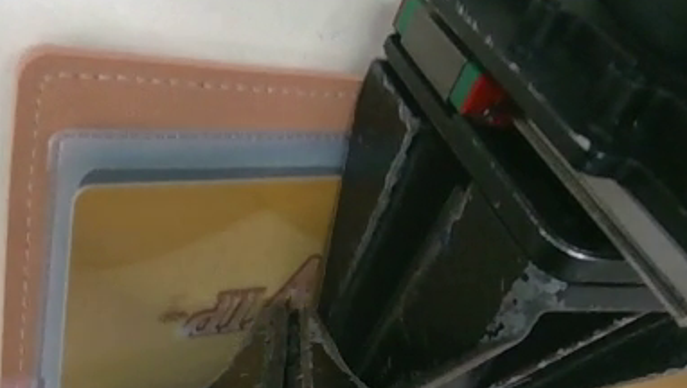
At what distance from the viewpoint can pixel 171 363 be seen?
0.478ft

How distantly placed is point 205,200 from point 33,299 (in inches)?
1.33

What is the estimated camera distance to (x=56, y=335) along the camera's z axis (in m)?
0.131

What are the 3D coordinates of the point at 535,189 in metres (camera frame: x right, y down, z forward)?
(0.026, 0.000, 0.108)

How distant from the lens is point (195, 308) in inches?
5.65

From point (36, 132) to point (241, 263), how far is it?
45mm

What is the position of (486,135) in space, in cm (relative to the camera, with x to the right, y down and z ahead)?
(2.1, -0.8, 11.6)

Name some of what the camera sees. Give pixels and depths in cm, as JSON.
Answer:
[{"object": "card holder", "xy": [78, 90], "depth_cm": 11.9}, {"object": "gold card", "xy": [155, 272], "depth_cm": 13.6}]

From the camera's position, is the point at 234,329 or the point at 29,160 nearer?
the point at 29,160

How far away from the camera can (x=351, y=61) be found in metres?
0.149

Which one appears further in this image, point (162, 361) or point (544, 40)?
point (162, 361)

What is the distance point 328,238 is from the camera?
0.504ft

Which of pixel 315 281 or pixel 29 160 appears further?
pixel 315 281

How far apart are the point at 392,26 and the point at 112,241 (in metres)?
0.066

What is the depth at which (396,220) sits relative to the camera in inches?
5.27

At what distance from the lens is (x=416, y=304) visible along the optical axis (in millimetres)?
125

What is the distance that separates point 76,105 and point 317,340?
0.053 meters

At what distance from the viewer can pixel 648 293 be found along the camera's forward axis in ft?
0.361
